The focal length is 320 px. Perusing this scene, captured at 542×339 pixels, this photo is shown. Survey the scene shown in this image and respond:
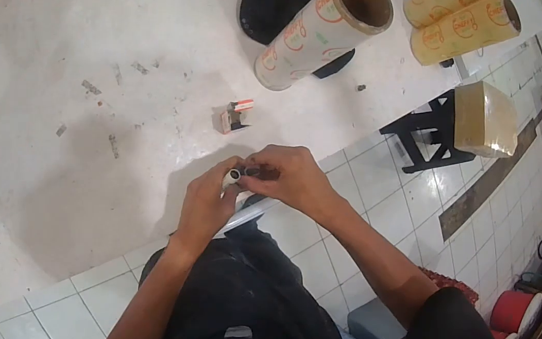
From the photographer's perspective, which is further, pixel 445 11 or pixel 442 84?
pixel 442 84

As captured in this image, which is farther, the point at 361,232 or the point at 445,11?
the point at 445,11

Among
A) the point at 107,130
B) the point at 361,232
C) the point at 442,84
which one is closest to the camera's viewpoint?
the point at 361,232

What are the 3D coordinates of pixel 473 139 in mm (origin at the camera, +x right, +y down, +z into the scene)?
(841, -112, 1108)

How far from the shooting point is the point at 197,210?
0.42 m

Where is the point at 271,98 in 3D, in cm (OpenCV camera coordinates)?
(0.3, -14.0, 61.3)

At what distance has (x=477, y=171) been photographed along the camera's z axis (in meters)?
1.88

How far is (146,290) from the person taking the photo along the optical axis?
0.39 m

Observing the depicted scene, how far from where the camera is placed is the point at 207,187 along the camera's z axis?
42.1 cm

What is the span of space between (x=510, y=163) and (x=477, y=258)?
81.4 centimetres

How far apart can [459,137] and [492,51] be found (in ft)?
4.69

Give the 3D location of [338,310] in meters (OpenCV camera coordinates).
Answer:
(0.398, 0.791, 1.634)

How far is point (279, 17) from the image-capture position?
609 millimetres

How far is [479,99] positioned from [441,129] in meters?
0.48

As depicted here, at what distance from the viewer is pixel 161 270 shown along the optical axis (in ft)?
1.32

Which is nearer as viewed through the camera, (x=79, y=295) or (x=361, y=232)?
(x=361, y=232)

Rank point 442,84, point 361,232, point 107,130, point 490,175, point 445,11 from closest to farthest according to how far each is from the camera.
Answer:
point 361,232
point 107,130
point 445,11
point 442,84
point 490,175

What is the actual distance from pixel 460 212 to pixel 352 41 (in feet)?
6.35

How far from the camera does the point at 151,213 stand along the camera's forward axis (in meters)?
0.54

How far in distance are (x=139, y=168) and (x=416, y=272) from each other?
48.2cm

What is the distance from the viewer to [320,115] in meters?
0.65

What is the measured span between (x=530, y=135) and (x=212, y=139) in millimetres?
2951

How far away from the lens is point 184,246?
1.369ft
